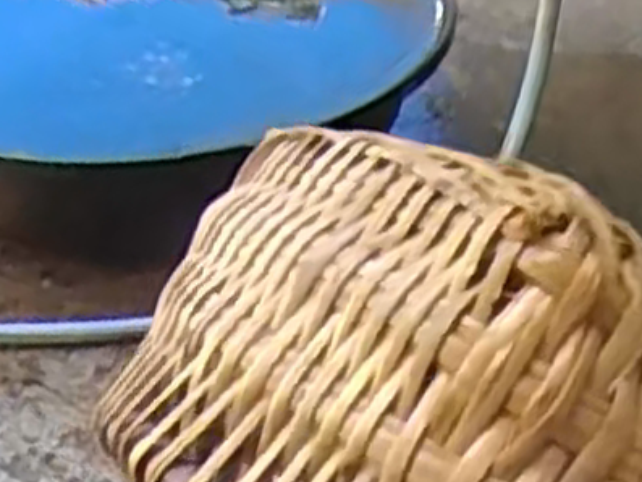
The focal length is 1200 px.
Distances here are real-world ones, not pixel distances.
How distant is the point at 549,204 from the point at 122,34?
1227mm

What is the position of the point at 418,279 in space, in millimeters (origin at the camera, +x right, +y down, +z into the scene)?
(32, 13, 397)

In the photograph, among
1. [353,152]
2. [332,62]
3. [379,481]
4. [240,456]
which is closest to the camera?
[379,481]

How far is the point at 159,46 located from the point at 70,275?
13.78 inches

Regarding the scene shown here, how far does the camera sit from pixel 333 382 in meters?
0.396

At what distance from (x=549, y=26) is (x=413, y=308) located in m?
1.020

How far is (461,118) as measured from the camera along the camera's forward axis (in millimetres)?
1666

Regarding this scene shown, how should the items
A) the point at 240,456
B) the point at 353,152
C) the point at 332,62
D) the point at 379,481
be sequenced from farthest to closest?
the point at 332,62 > the point at 353,152 > the point at 240,456 > the point at 379,481

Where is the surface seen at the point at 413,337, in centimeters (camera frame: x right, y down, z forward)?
(2.9, 3.1, 38.4)

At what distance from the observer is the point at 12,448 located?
1.100m

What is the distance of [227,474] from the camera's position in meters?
0.409

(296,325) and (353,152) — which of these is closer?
(296,325)

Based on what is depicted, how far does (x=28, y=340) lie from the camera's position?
48.54 inches

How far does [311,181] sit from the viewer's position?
0.482m

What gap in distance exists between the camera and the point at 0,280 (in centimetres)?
132.3

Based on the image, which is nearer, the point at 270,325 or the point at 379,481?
the point at 379,481

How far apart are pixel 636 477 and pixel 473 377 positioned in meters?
0.055

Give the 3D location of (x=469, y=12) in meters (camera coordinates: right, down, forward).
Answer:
(0.222, -0.343, 1.855)

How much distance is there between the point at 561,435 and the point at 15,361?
93.0 centimetres

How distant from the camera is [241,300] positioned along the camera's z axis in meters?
0.455

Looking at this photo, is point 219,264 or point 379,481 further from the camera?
point 219,264

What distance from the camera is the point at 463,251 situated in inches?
15.48
